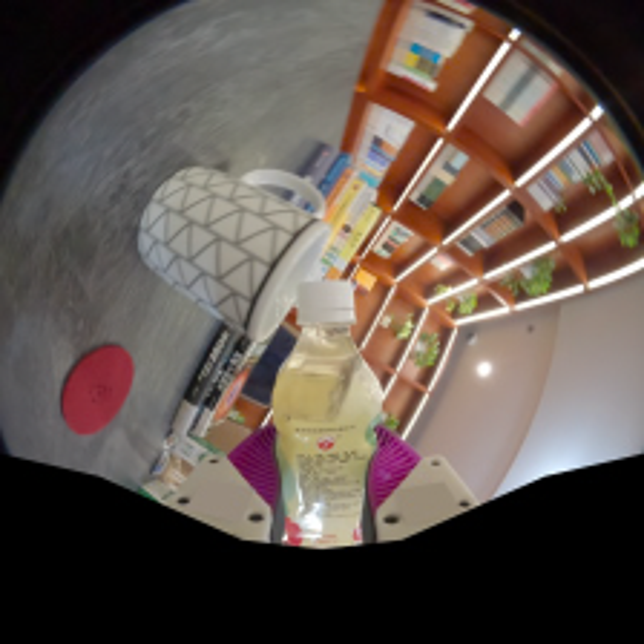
<question>camera to the patterned white mug located at <225, 242> distance pls
I need it in millimetres.</question>
<answer>Approx. 101 millimetres</answer>
<question>camera to the grey table located at <145, 173> distance pls
I need it in millimetres.</question>
<answer>Approx. 85 millimetres</answer>
<question>camera to the spot at <369, 309> distance pls
I need it in millimetres.</question>
<answer>Approx. 2611 millimetres</answer>
<question>camera to the spot at <182, 398> distance pls
I need it in millimetres.</question>
<answer>Approx. 321 millimetres</answer>
